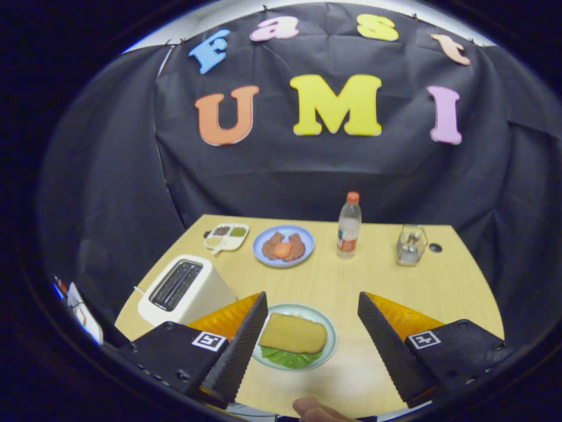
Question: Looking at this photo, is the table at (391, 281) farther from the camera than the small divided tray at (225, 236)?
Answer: no

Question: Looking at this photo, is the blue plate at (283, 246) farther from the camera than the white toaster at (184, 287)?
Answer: yes

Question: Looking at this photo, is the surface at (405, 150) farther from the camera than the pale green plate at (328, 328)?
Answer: yes

